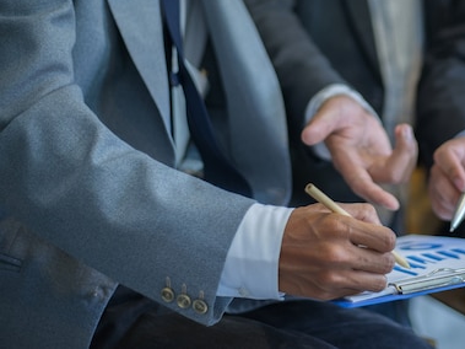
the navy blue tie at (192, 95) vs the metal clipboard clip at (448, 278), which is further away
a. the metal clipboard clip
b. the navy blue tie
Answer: b. the navy blue tie
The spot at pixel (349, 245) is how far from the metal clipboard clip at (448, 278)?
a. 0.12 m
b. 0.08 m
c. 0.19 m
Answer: a. 0.12 m
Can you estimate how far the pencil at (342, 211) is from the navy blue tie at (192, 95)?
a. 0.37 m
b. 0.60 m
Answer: a. 0.37 m
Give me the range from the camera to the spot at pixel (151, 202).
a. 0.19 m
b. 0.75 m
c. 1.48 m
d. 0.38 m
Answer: c. 1.48 m
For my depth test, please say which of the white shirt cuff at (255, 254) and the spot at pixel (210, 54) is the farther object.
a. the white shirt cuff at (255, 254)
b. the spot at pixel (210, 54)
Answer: b. the spot at pixel (210, 54)
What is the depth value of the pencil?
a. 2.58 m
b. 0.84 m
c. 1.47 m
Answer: c. 1.47 m
